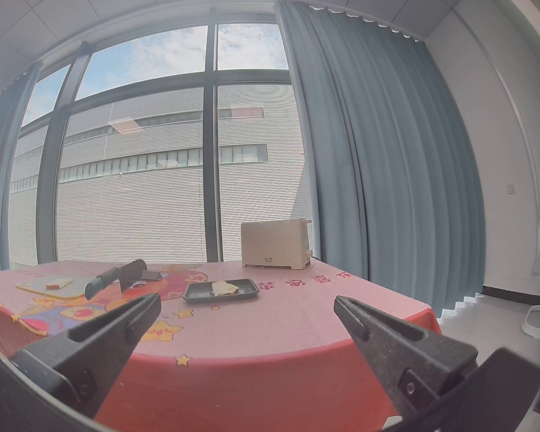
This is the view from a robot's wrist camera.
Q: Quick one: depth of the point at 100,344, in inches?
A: Approximately 1.6 in.
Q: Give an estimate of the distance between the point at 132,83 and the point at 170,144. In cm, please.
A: 69.0 cm or so.
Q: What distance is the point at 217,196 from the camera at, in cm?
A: That's 104.9 cm.
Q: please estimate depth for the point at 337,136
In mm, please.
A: That's 938 mm.
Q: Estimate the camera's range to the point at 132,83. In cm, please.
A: The depth is 100.2 cm.
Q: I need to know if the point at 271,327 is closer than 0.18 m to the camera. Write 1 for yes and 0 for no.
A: 0
